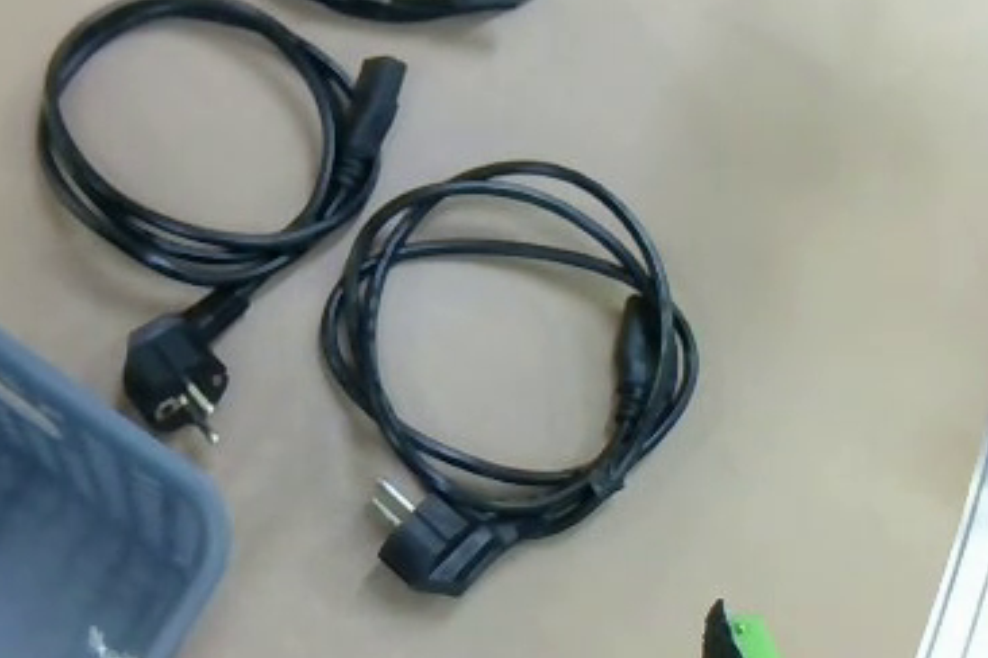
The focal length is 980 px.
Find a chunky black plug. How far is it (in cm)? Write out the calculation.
Pixel: (171, 376)
Edges: (127, 346), (224, 368)
Apparent size = √((224 − 127)² + (368 − 346)²) = 99 px
Actual size ≈ 3.9 cm
Depth = focal length × actual size / apparent size = 980 × 3.9 / 99 = 38.6 cm
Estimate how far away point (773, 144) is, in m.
0.49
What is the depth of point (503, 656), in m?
0.39
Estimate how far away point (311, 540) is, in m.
0.38
